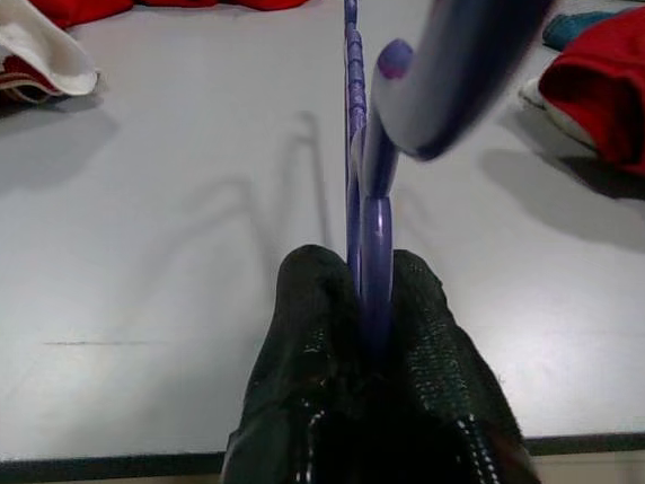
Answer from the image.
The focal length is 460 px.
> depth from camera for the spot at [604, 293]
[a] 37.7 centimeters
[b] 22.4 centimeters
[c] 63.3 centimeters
[b]
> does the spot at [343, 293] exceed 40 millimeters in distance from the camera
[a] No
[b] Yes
[b]
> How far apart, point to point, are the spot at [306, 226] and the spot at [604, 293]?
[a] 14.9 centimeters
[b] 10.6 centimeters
[a]
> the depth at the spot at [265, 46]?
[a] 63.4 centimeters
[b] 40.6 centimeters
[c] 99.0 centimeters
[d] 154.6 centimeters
[b]
